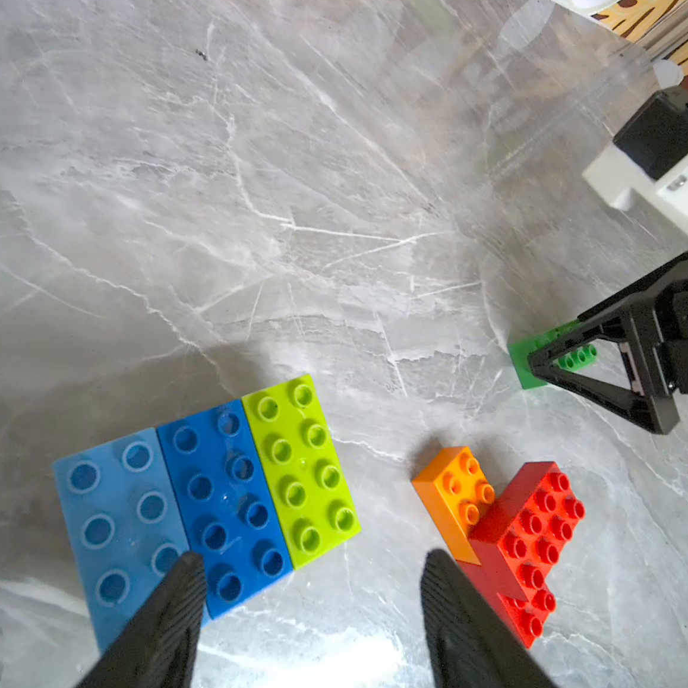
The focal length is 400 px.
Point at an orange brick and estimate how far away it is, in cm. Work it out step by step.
Position in the image: (455, 492)
Edge pixels: (434, 522), (493, 489)
Apparent size = √((493 − 434)² + (522 − 489)²) = 68 px
True size ≈ 3.7 cm
Depth = focal length × true size / apparent size = 400 × 3.7 / 68 = 21.8 cm
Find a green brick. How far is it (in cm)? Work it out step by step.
Position in the image: (313, 502)
Edge pixels: (268, 482), (339, 459)
Apparent size = √((339 − 268)² + (482 − 459)²) = 75 px
True size ≈ 3.0 cm
Depth = focal length × true size / apparent size = 400 × 3.0 / 75 = 16.0 cm
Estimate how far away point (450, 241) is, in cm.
28.8
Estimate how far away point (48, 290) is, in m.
0.169
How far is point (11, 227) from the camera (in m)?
0.170
